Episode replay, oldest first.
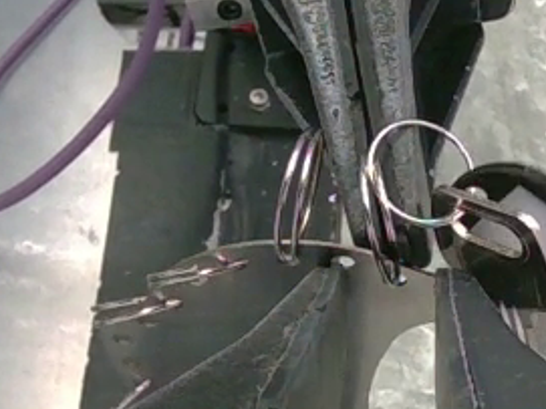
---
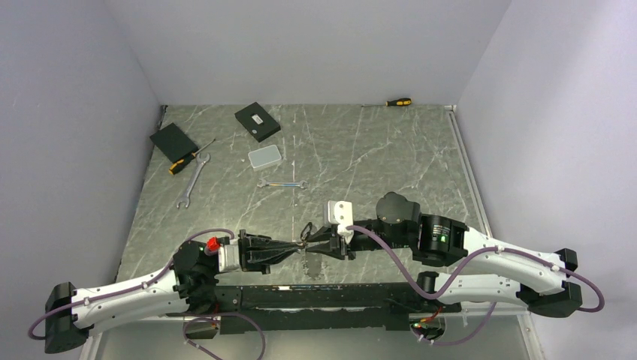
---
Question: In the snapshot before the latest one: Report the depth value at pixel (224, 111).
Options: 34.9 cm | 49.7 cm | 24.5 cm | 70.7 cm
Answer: 49.7 cm

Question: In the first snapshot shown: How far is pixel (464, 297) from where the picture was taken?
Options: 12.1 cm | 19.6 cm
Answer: 12.1 cm

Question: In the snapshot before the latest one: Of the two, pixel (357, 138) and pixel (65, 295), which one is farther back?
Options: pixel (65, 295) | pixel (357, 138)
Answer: pixel (65, 295)

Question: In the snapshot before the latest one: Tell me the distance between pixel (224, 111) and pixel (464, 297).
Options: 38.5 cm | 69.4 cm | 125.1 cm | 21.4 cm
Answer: 38.5 cm

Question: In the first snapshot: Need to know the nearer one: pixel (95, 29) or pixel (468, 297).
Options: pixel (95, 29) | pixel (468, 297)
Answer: pixel (468, 297)

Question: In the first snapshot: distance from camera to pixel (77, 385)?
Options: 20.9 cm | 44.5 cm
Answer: 44.5 cm

